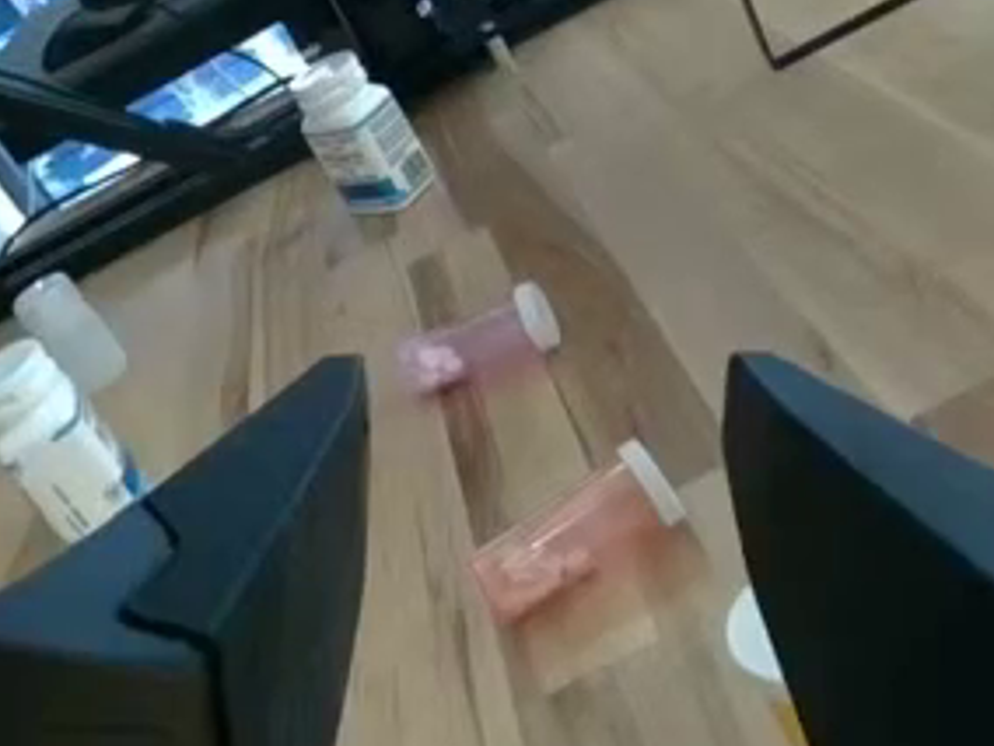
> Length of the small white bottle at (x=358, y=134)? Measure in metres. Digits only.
0.089
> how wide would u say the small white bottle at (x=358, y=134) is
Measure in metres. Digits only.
0.048
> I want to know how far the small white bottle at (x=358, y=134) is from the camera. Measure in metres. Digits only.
0.594
